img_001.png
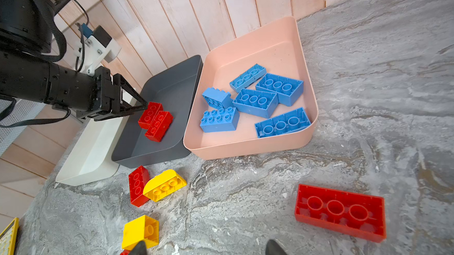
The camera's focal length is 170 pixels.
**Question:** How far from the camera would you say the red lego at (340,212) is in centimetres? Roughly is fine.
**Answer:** Looks like 16 cm.

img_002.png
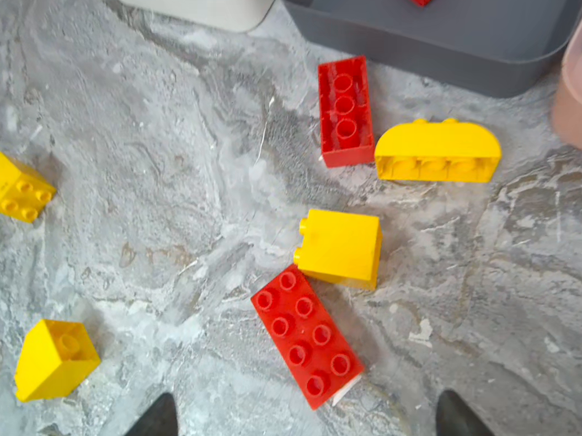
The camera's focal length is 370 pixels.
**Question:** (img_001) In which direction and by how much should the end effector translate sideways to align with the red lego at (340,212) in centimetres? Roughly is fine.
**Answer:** Looks like 13 cm right.

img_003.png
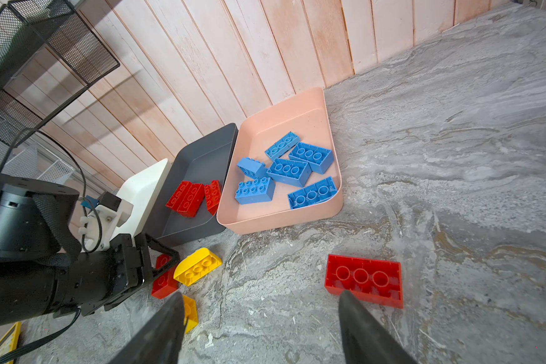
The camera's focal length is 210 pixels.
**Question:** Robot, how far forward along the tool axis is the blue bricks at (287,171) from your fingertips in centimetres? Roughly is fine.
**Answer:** 24 cm.

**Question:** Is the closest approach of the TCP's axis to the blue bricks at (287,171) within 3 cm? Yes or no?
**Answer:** No

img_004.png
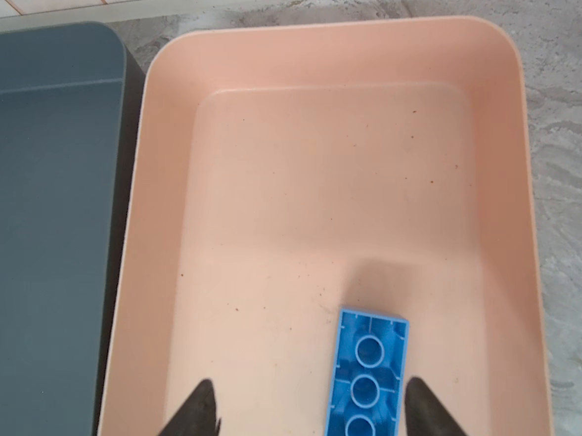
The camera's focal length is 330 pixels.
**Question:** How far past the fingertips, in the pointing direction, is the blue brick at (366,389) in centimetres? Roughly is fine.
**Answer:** That'd be 4 cm.

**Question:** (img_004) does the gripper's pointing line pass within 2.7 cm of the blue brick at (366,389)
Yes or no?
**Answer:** No

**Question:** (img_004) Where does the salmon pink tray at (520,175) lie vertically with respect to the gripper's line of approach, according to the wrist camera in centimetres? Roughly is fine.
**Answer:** Estimate: 3 cm up.

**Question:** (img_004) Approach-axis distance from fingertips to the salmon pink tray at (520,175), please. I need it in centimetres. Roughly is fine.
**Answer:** Looks like 7 cm.

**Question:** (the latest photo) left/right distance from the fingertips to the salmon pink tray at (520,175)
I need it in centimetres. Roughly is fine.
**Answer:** Approximately 9 cm right.

